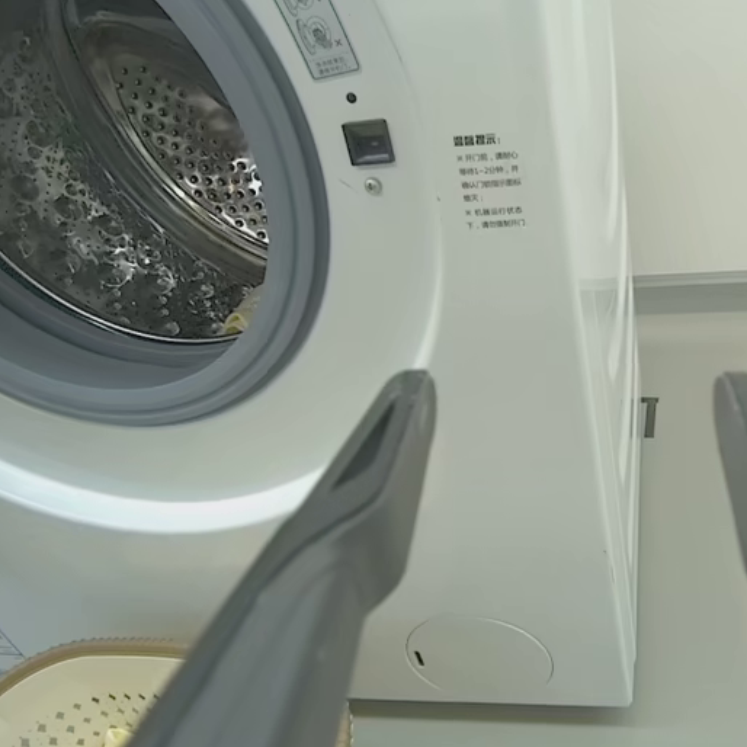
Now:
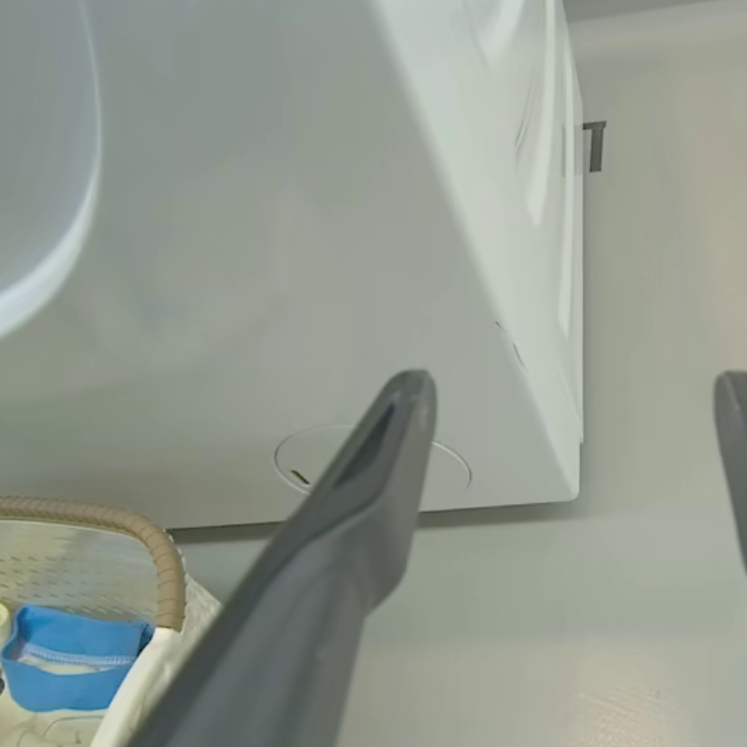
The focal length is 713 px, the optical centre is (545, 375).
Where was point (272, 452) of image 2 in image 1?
[406, 636]
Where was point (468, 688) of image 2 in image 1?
out of view
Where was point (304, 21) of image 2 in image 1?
[537, 372]
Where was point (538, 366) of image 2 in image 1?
[619, 588]
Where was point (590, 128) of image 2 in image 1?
[646, 402]
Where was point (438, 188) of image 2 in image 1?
[586, 463]
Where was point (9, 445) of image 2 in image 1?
[209, 604]
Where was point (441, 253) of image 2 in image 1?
[577, 502]
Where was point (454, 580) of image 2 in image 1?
out of view
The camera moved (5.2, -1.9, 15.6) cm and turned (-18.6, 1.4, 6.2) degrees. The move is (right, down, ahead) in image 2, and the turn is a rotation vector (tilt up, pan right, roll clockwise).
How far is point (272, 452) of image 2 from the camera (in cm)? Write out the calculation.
Same point in image 1: (406, 636)
Lens distortion: small
Corrected for the turn = (406, 636) rotated by (18.6, -1.4, -6.2) degrees = (412, 408)
Disparity in x = 412 − 272 = 140 px
Pixels from centre = 412 − 545 = -133 px
Depth = (focal length × move right − pixels from centre × move ahead) / disparity = (713 × 5.2 − (-133) × 15.6) / 140 = (3707.6 − (-2074.8)) / 140 = 5782.4 / 140 = 41.3 cm
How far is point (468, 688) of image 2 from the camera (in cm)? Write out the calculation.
Same point in image 1: out of view, so can't triangulate
Depth by eye ≈ 43.0 cm
